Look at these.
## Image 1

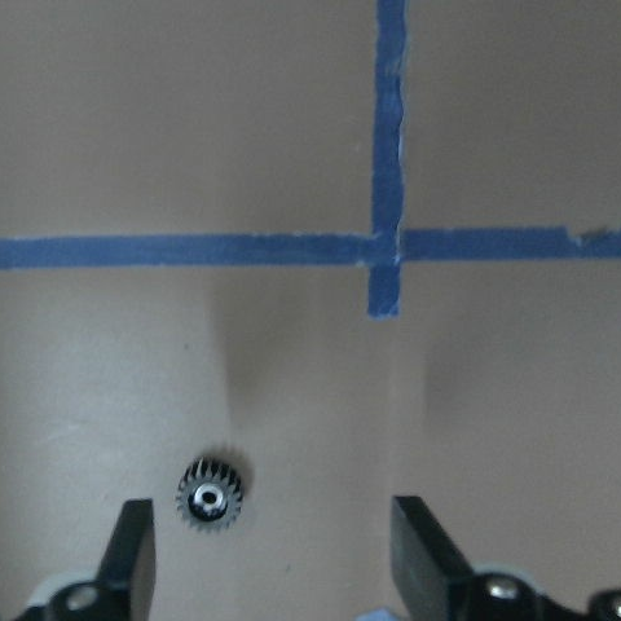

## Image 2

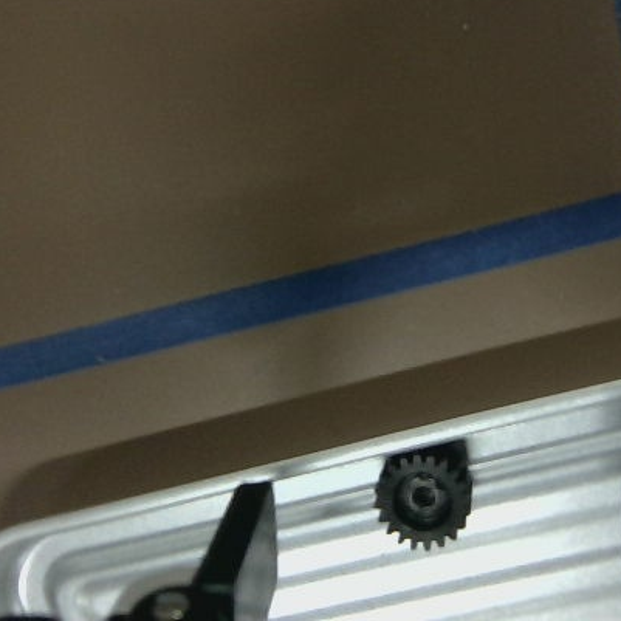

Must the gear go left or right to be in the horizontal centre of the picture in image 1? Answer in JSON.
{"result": "right"}

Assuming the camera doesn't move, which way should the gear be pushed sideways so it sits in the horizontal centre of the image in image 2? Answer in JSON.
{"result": "left"}

